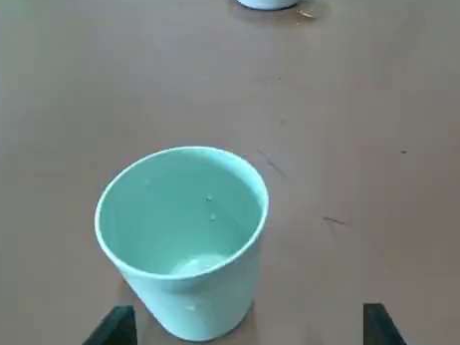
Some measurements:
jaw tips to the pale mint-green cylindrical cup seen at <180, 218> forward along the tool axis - 7 cm
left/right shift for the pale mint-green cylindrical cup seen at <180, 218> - 4 cm left
